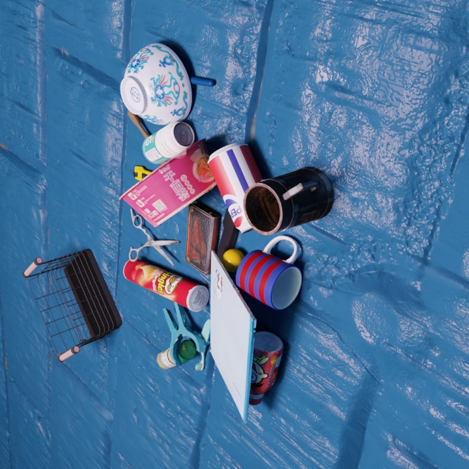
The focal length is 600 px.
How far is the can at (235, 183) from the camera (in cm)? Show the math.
Opposite edges: (218, 148), (252, 228)
Physical size ~ 13.6 cm
Size in pixels = sqrt((252 - 218)**2 + (228 - 148)**2) = 87 px
Distance = focal length * physical size / size in pixels = 600 * 13.6 / 87 = 93.8 cm
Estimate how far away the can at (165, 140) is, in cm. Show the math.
Opposite edges: (144, 155), (194, 130)
Physical size ~ 10.0 cm
Size in pixels = sqrt((194 - 144)**2 + (155 - 130)**2) = 56 px
Distance = focal length * physical size / size in pixels = 600 * 10.0 / 56 = 107.1 cm
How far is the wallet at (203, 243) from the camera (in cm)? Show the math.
Opposite edges: (205, 205), (200, 273)
Physical size ~ 12.5 cm
Size in pixels = sqrt((205 - 200)**2 + (273 - 205)**2) = 68 px
Distance = focal length * physical size / size in pixels = 600 * 12.5 / 68 = 110.3 cm
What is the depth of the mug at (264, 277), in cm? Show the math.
Opposite edges: (278, 235), (278, 309)
Physical size ~ 11.8 cm
Size in pixels = 309 - 235 = 74 px
Distance = focal length * physical size / size in pixels = 600 * 11.8 / 74 = 95.7 cm
